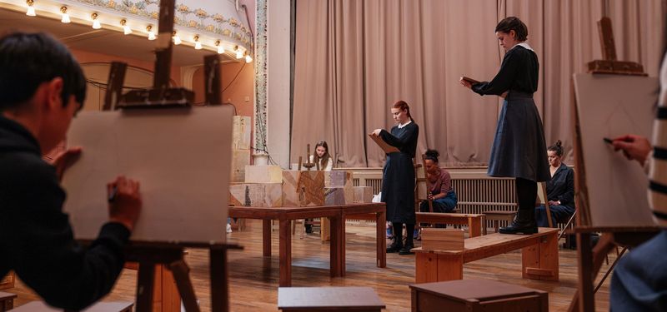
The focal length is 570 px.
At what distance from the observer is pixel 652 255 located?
121 cm

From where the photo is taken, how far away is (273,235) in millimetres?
6879

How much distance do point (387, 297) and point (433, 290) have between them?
113 cm

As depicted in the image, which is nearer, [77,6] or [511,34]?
[511,34]

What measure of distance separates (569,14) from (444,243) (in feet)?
15.9

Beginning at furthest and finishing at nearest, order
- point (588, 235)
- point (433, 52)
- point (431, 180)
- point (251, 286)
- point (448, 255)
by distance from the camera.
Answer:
point (433, 52) > point (431, 180) > point (251, 286) > point (448, 255) > point (588, 235)

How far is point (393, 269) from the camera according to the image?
423 centimetres

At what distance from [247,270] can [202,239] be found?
2932 mm

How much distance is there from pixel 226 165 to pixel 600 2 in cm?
625

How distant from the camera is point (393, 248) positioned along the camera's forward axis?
516cm

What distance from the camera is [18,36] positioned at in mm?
1209

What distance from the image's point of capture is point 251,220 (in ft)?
29.2

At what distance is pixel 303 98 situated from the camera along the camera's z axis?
9094 mm

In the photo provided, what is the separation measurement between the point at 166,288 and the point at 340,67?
642cm

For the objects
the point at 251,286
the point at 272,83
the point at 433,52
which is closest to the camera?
the point at 251,286

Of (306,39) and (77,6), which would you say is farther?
(306,39)

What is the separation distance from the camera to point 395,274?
4.05 meters

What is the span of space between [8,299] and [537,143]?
2.82 meters

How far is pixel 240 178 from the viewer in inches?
180

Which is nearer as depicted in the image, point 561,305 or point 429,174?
point 561,305

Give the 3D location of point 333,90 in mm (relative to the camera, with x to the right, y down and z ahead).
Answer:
(6, -1018, 8742)

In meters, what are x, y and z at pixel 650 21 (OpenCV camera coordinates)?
(3.42, -1.46, 6.10)

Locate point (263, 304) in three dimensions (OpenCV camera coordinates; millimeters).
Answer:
(-387, 820, 3107)
